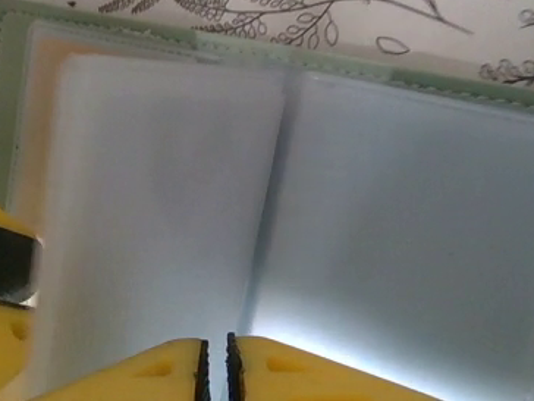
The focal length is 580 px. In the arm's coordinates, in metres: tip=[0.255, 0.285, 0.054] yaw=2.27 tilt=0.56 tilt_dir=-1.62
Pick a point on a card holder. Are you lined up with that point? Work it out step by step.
Card holder: pixel (2, 71)
Where the gripper would land: (289, 292)
Gap right in the image ≈ -0.080 m
Gap up in the image ≈ 0.051 m
Image right, in the arm's axes = (cos(yaw), sin(yaw)) = (cos(2.27), sin(2.27)) = (-0.644, 0.765)
Image up, in the arm's axes = (-sin(yaw), cos(yaw)) = (-0.765, -0.644)
Move = gap right · image right + gap up · image up = -0.080 · (-0.644, 0.765) + 0.051 · (-0.765, -0.644) = (0.013, -0.094) m
Target = tip + move = (0.255, 0.285) + (0.013, -0.094) = (0.268, 0.191) m
Length of the move = √(0.013² + (-0.094)²) = 0.095 m
Lined up (within 0.02 m)? 0.095 ≥ 0.02, so no
